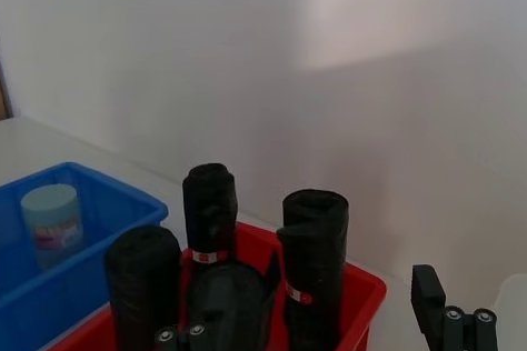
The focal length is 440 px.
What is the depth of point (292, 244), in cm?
30.6
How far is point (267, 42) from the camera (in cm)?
47.5
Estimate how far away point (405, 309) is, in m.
0.45
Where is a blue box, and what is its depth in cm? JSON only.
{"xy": [33, 303], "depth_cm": 35.9}
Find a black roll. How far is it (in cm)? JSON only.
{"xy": [142, 261], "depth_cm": 24.7}
